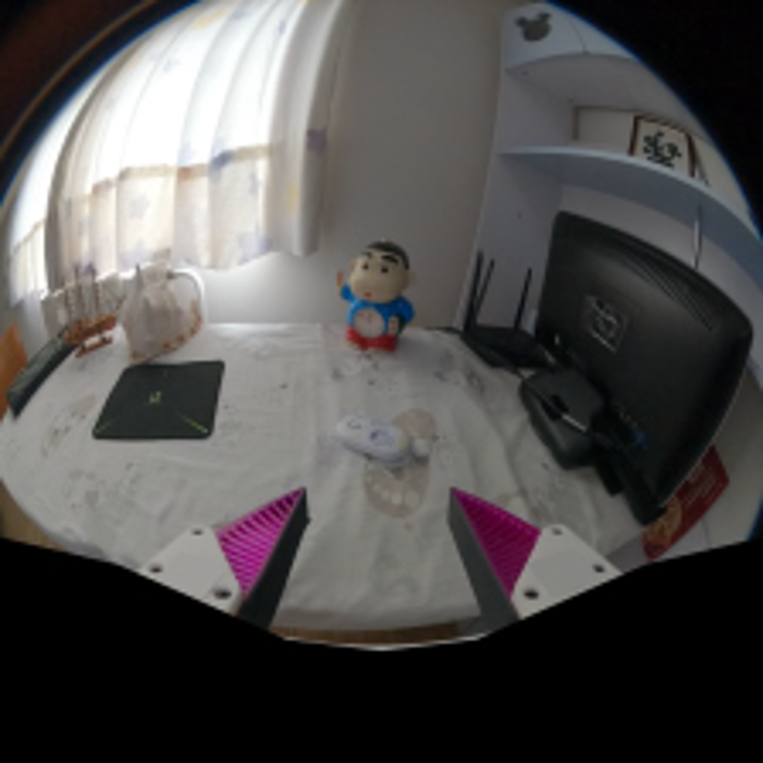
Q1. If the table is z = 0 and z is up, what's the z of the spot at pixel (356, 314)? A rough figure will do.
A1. The spot at pixel (356, 314) is 0.08 m above the table.

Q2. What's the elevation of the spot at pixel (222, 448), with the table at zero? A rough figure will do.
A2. The spot at pixel (222, 448) is 0.00 m above the table.

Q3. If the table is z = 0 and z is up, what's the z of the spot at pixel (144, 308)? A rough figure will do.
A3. The spot at pixel (144, 308) is 0.12 m above the table.

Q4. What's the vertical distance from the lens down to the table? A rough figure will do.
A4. The camera is 0.32 m above the table.

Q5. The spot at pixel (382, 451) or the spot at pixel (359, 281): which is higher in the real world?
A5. The one that's higher is the spot at pixel (359, 281).

